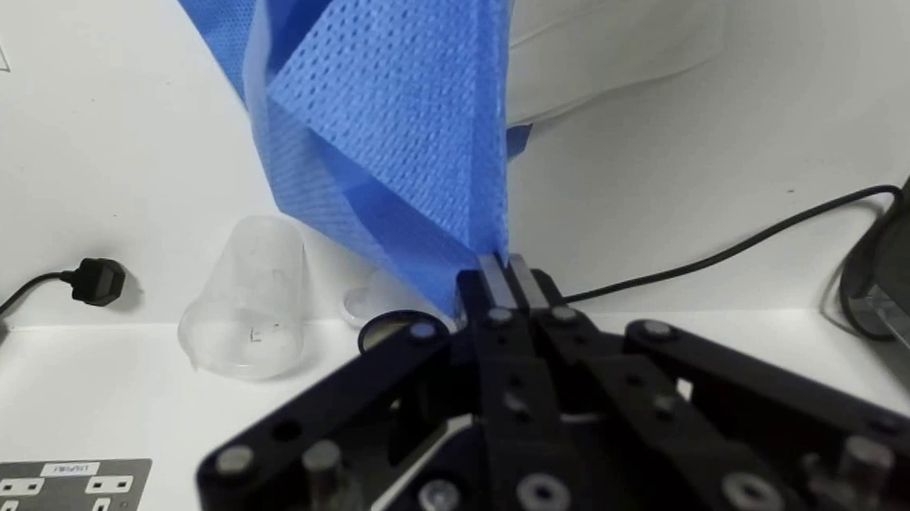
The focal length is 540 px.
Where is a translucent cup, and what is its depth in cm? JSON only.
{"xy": [240, 325], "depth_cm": 49.5}
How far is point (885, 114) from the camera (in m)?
0.474
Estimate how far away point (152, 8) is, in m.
0.408
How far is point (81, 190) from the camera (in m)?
0.508
